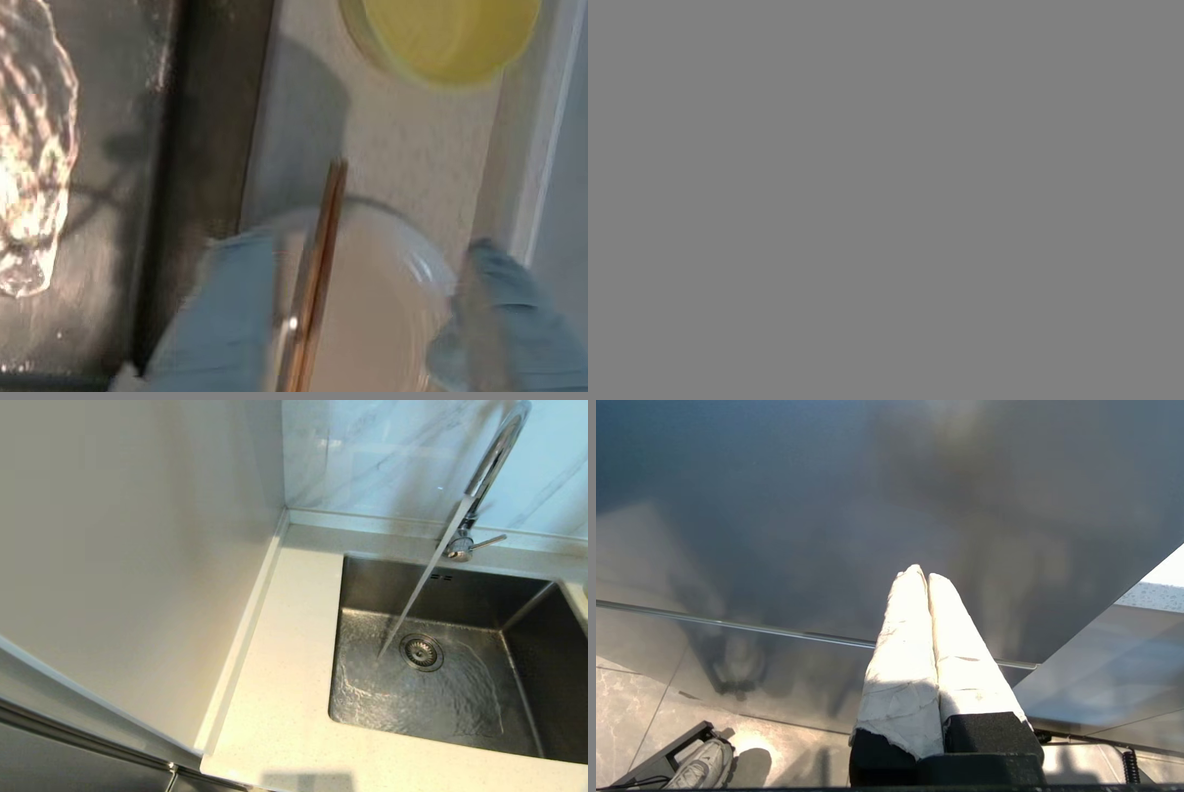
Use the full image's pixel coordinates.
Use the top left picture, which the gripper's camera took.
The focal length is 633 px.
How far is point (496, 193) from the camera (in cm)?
41.4
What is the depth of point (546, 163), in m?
0.403
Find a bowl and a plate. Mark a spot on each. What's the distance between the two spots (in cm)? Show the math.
Bowl: at (444, 2), depth ≈ 38.8 cm
Plate: at (363, 369), depth ≈ 40.2 cm
Difference in the image plane ≈ 23.3 cm
Depth difference = 40.2 − 38.8 = 1.4 cm
Distance = √(difference in the image plane² + depth difference²) = √(23.3² + 1.4²) = 23.3 cm
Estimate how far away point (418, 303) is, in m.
0.406
